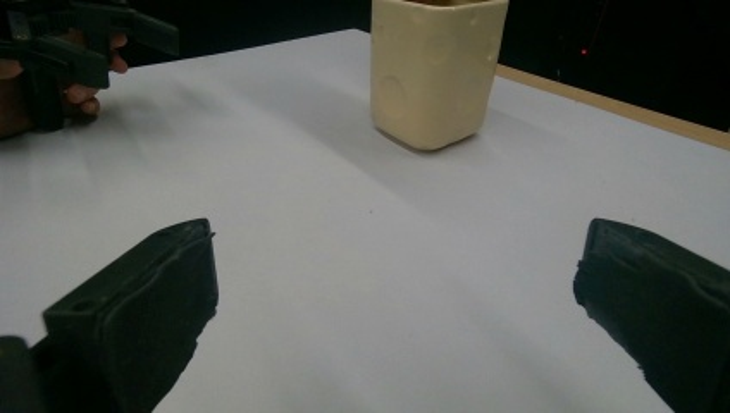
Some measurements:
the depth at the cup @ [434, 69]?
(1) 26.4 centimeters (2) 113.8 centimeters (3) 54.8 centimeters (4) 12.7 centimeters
1

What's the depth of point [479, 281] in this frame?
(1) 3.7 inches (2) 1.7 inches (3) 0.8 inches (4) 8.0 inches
4

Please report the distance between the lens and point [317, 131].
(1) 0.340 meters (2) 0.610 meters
1

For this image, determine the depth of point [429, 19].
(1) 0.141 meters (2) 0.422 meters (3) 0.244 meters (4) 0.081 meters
3

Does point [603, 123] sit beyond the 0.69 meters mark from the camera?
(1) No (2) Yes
1

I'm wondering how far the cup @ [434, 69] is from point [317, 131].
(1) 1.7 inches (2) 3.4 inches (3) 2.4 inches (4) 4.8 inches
4

